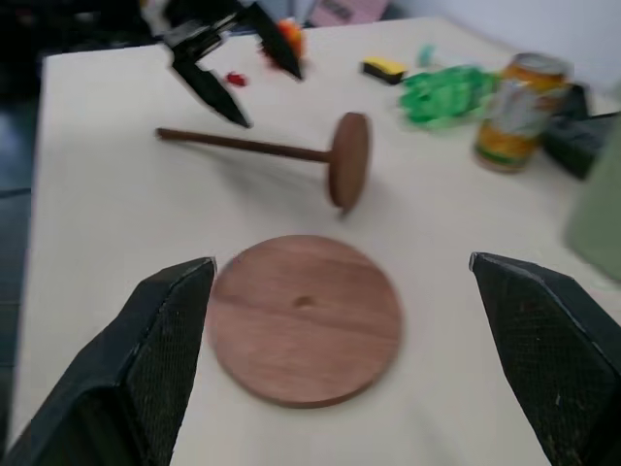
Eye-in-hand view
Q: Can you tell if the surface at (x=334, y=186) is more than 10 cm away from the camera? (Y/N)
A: Y
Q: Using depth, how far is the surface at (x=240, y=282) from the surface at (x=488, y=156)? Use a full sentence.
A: A straight line from the surface at (x=240, y=282) to the surface at (x=488, y=156) would be 29.8 cm long.
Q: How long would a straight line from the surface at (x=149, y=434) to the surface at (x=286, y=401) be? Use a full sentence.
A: Going straight from the surface at (x=149, y=434) to the surface at (x=286, y=401) covers 17.6 cm.
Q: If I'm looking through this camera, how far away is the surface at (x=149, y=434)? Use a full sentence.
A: From the viewpoint of this photo, the surface at (x=149, y=434) is 6.3 cm away.
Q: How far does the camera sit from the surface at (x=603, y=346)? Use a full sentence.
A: As far as I can tell, the surface at (x=603, y=346) is 5.9 cm from the camera.
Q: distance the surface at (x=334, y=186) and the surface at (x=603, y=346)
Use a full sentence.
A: The straight-line distance between the surface at (x=334, y=186) and the surface at (x=603, y=346) is 26.6 cm.
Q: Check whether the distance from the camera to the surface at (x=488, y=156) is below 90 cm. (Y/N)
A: Y
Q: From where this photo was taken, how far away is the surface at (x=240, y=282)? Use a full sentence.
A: The surface at (x=240, y=282) appears at a camera distance of 28.4 cm.
